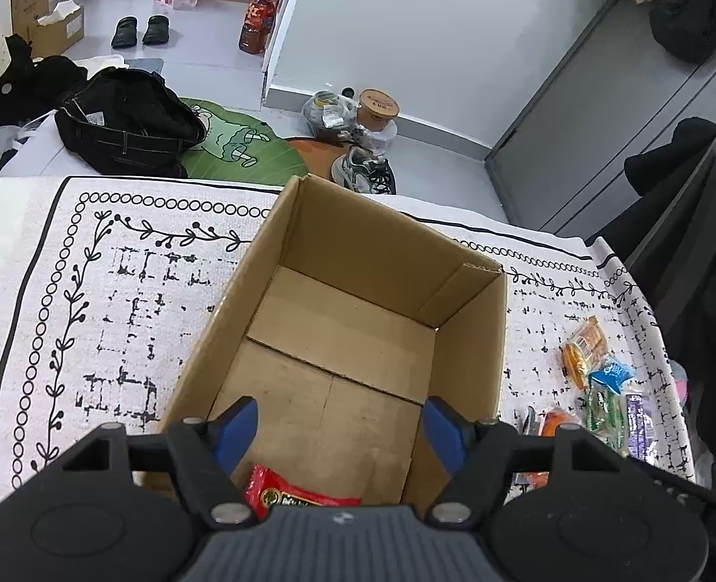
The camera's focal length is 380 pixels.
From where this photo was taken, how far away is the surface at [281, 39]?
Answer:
Close to 98.1cm.
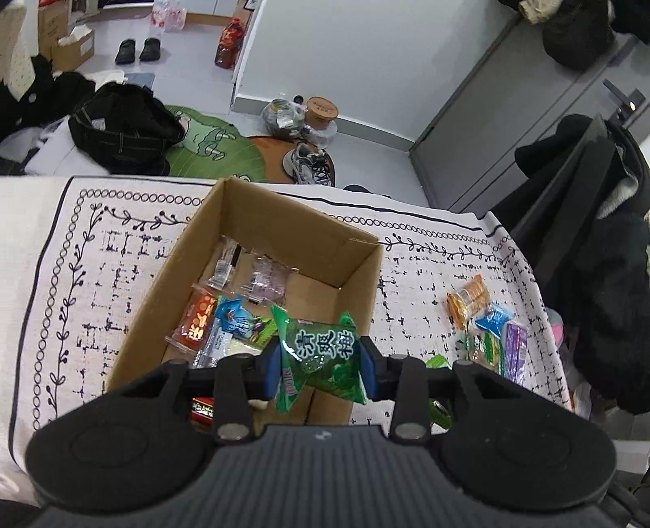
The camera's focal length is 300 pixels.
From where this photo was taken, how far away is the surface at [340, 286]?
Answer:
Close to 32.9cm.
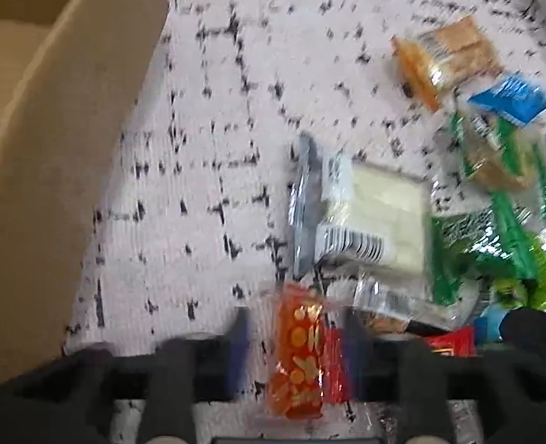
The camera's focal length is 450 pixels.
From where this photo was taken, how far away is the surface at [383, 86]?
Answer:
Close to 25.6cm.
